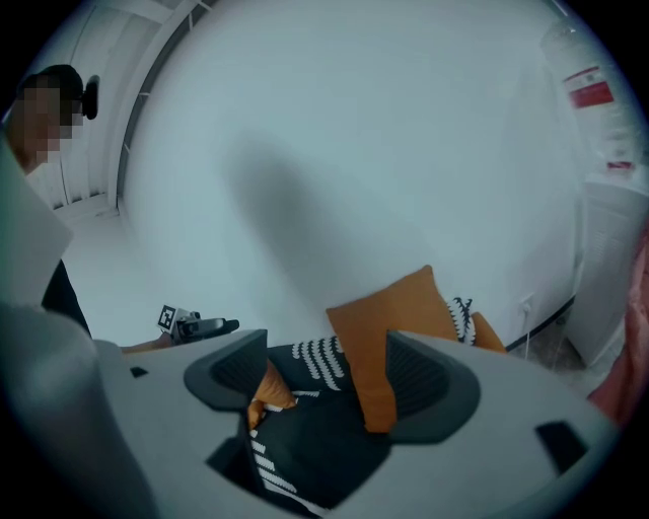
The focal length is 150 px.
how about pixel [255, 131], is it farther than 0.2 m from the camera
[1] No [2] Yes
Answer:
2
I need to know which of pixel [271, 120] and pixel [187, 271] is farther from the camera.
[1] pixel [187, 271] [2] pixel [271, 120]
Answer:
1
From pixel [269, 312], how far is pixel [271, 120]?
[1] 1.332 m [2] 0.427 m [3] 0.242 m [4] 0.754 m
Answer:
4
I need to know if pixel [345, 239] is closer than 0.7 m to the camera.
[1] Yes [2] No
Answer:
1
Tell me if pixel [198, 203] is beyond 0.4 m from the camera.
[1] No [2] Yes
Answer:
2
